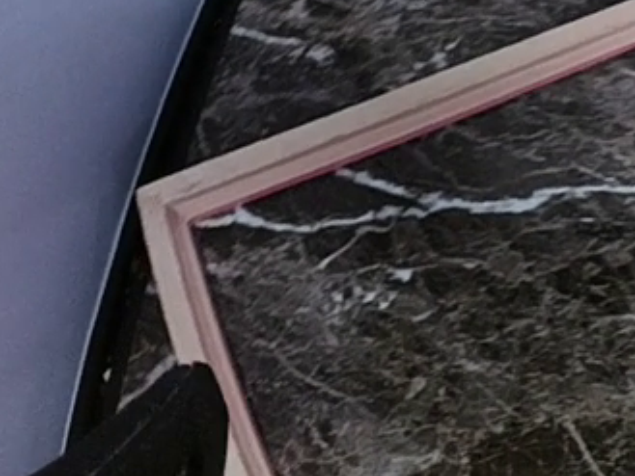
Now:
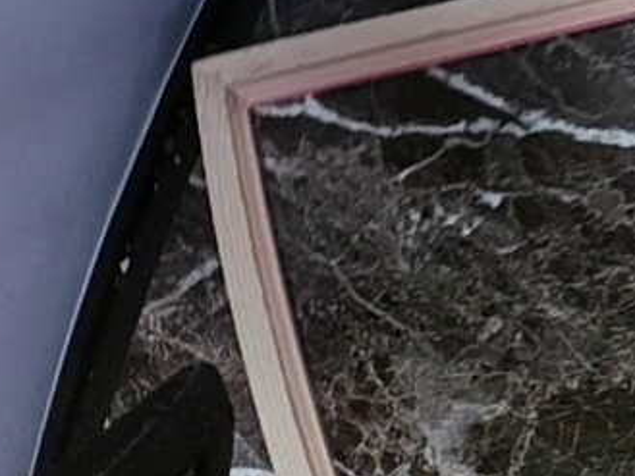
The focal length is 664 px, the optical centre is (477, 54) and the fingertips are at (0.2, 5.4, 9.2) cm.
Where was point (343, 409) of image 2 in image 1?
[296, 472]
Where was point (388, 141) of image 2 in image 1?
[309, 236]
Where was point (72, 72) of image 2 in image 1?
[43, 207]
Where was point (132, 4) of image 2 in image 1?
[84, 146]
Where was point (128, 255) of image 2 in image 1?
[109, 366]
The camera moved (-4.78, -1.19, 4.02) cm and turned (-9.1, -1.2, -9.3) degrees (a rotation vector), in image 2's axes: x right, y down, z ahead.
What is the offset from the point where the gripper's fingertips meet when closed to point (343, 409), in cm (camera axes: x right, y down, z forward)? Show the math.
Match in image 1: (296, 472)
Lens distortion: too large to triangulate
Depth ≈ 23.7 cm
Right of the camera ≈ -5.4 cm
Down from the camera ≈ 14.3 cm
From the fingertips = (right, down, depth) - fingertips = (-5.4, 14.3, 23.7) - (0.2, 5.4, 9.2) = (-5.6, 8.9, 14.5) cm
Between the fingers? no
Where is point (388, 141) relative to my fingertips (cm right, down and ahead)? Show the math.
Match in image 1: (309, 236)
Lens distortion: too large to triangulate
Depth ≈ 28.3 cm
Right of the camera = (x - centre x) * depth / focal length = (388 - 477) * 28.3 / 664 = -3.8 cm
Down from the camera = (y - centre y) * depth / focal length = (141 - 54) * 28.3 / 664 = 3.7 cm
From the fingertips = (right, down, depth) - fingertips = (-3.8, 3.7, 28.3) - (0.2, 5.4, 9.2) = (-4.0, -1.7, 19.1) cm
Between the fingers? no
